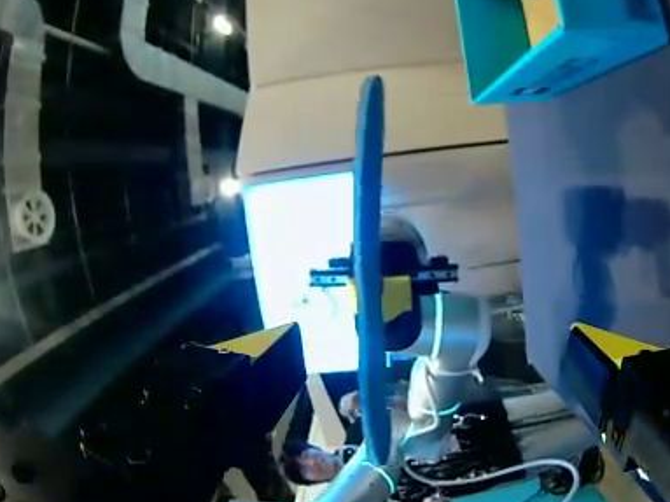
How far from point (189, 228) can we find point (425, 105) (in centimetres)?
399.6

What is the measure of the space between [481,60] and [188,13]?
18.041 ft

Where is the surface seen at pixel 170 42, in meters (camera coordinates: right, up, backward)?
(-2.461, 2.623, -4.126)

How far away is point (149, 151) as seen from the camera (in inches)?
166.93

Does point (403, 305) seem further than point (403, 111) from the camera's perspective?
No

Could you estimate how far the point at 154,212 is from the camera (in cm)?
434.7

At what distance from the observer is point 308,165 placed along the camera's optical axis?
6.219 ft

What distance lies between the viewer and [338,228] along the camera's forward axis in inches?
73.43

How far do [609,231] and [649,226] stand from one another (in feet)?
0.32

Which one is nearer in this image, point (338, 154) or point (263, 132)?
point (338, 154)

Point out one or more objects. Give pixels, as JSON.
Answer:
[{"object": "insole", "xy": [371, 219]}]

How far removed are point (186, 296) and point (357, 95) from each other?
3837 mm

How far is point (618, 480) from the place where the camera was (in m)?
1.45

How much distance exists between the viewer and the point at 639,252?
353 millimetres

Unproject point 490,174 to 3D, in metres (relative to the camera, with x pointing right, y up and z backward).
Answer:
(0.828, 0.408, -1.813)

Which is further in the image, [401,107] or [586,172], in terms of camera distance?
[401,107]

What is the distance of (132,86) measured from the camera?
3.85 m

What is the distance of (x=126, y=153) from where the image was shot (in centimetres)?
388.6
